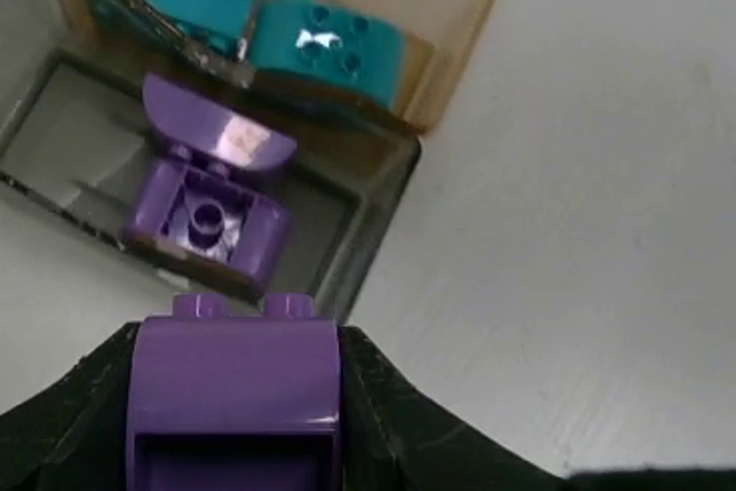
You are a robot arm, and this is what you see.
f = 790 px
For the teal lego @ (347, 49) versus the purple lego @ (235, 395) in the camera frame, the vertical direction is up.
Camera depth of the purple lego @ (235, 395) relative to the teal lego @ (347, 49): closer.
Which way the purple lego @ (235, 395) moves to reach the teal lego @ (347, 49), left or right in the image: right.
